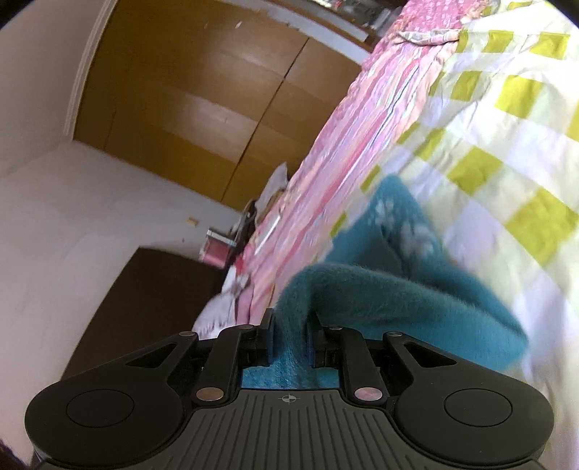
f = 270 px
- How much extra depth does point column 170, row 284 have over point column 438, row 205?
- ~1.1 m.
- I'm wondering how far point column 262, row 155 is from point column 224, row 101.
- ~0.6 m.
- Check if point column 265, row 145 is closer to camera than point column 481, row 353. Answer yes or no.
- No.
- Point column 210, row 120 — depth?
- ~2.0 m.
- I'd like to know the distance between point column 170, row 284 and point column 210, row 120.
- ~1.4 m.
